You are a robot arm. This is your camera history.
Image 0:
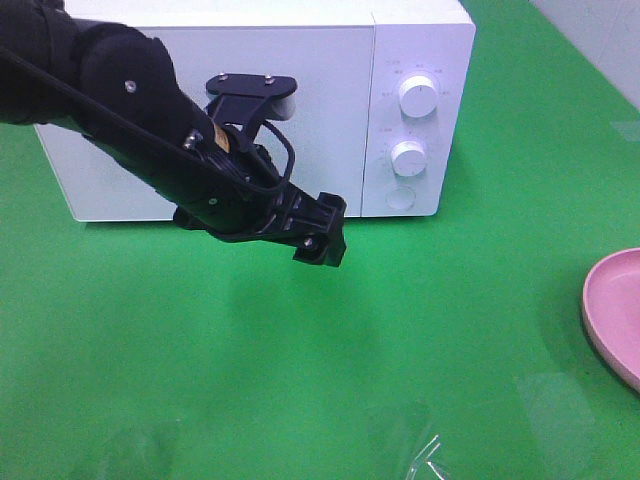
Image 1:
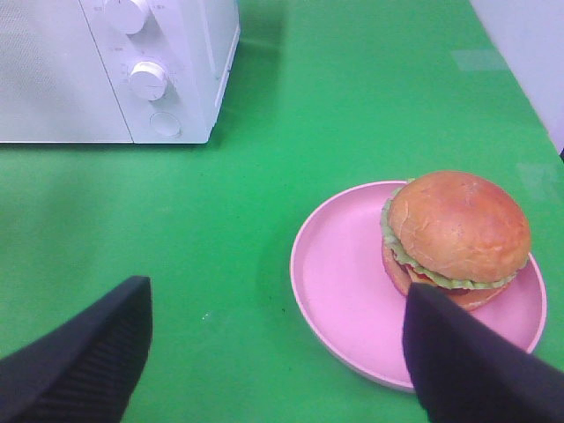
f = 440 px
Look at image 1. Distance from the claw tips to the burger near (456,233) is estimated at 9.4 inches.
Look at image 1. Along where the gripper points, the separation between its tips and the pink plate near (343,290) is 9.3 inches.
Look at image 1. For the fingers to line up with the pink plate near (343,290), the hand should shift 2.3 inches right.
